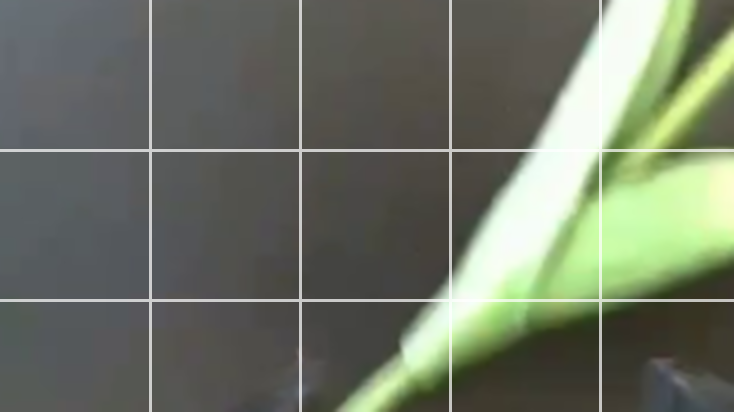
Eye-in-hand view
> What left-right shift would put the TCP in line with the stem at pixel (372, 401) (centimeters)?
2.2 cm to the left
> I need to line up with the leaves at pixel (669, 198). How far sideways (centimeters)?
2.9 cm to the right
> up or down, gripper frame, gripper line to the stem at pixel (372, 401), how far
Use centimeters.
2.0 cm down
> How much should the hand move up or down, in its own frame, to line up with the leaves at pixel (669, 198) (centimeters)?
2.3 cm up
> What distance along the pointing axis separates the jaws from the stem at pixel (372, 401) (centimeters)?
~3.0 cm
